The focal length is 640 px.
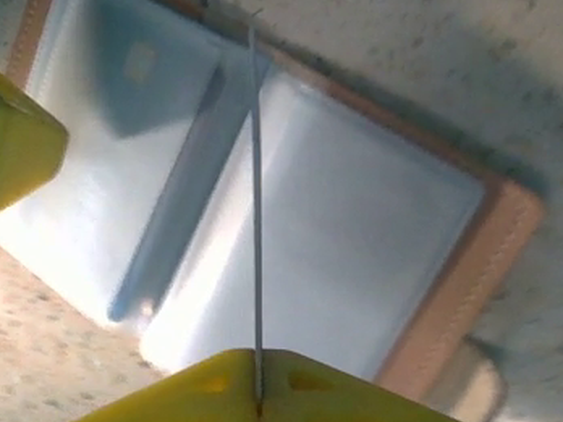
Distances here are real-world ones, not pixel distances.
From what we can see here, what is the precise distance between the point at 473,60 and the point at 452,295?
5.6 cm

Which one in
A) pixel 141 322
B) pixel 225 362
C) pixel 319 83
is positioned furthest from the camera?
pixel 141 322

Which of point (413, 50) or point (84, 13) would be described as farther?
point (84, 13)

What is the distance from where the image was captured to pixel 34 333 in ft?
0.742

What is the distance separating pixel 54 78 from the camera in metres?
0.187

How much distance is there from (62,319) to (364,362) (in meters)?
0.110

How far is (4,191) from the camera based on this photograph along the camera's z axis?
0.155 metres

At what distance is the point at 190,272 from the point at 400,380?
6.3 centimetres

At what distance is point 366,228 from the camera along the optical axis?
0.520ft

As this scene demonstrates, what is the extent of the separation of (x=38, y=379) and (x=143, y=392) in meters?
0.172

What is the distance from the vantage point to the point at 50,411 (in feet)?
0.757

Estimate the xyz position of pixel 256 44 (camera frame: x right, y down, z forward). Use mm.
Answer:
(-7, -45, 167)

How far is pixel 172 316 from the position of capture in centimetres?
18.7

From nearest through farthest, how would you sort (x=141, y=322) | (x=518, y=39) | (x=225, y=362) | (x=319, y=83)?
(x=225, y=362), (x=518, y=39), (x=319, y=83), (x=141, y=322)

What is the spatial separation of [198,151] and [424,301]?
7.0 cm

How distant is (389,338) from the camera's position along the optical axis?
0.534 feet

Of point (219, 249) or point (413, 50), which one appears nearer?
point (413, 50)

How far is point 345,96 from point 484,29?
3.7 cm

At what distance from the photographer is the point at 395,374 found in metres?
0.165

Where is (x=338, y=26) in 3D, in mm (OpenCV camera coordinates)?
(15, -47, 159)

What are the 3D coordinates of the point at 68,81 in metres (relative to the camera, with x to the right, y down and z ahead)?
(-0.064, -0.039, 0.184)

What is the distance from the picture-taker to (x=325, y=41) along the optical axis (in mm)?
162

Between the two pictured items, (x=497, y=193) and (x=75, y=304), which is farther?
(x=75, y=304)
